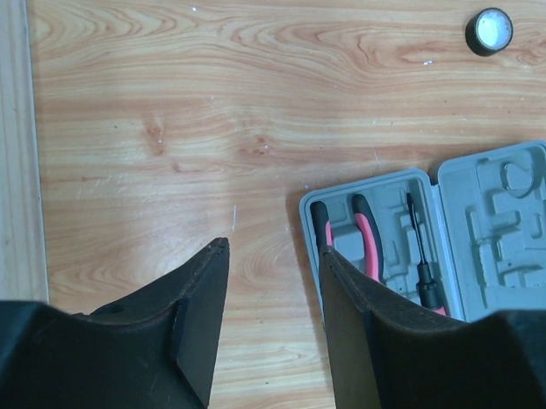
1. Which is more close to camera, the spot at pixel column 298, row 103 or the spot at pixel column 414, row 308?
spot at pixel column 414, row 308
2. Can you tell how far the spot at pixel column 137, row 190 is from the camera in m? Leave out the unit.
0.294
3. Which is farther away in this picture, the spot at pixel column 476, row 325 or the spot at pixel column 346, row 99?
spot at pixel column 346, row 99
